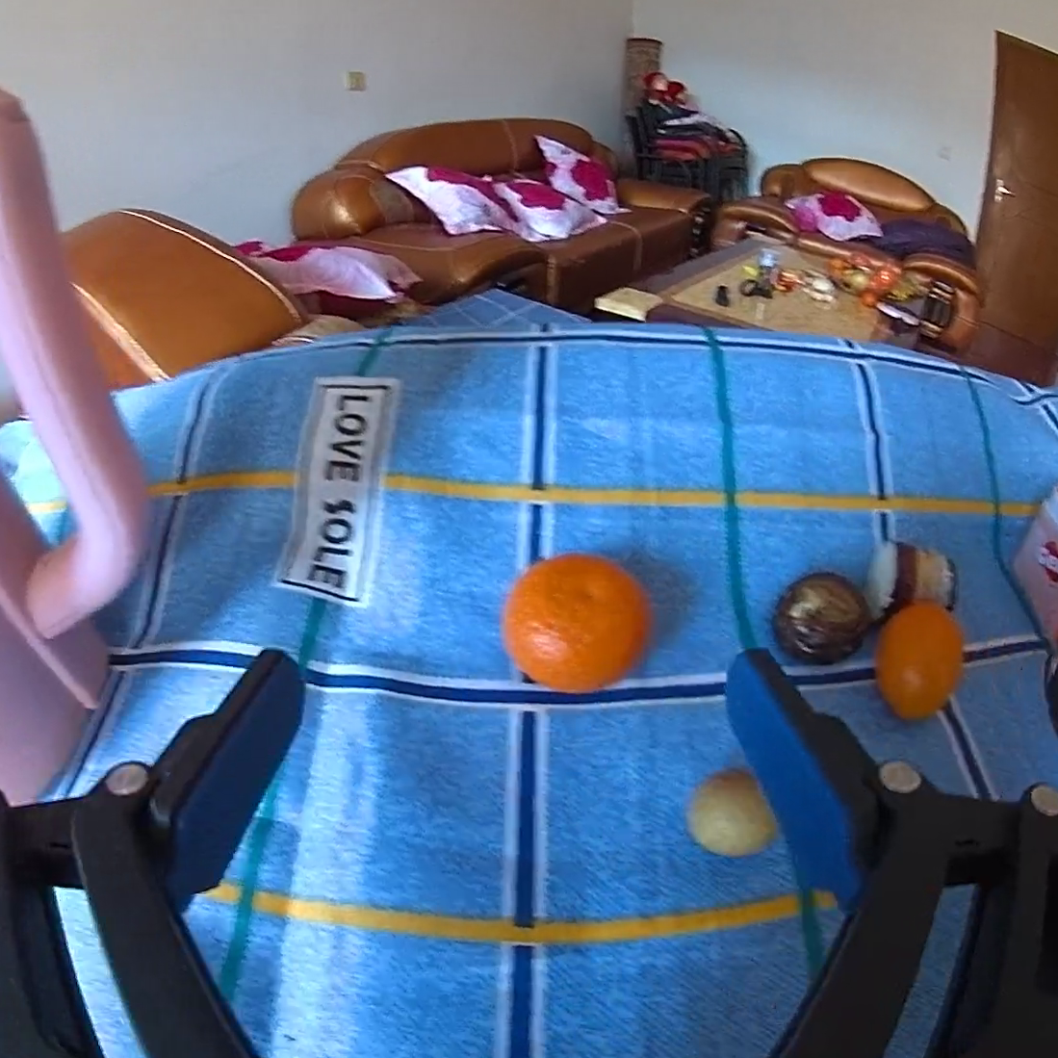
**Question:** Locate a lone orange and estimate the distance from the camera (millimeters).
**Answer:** x=576, y=624, 170 millimetres

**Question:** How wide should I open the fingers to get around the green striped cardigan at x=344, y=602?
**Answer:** No green striped cardigan visible.

